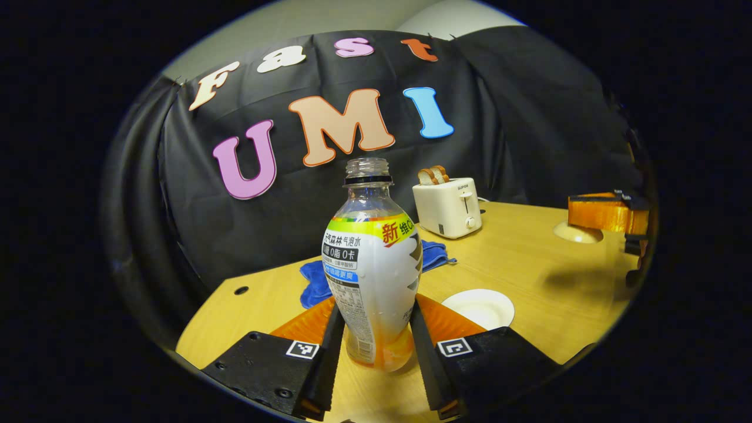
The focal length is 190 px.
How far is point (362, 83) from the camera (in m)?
0.627
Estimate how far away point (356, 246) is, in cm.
8.6
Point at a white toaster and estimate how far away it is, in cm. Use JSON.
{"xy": [447, 206], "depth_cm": 47.2}
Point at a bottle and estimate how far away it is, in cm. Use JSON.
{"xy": [372, 247], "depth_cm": 8.5}
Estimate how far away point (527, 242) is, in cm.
33.0
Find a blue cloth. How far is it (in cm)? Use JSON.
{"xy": [432, 250], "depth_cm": 37.8}
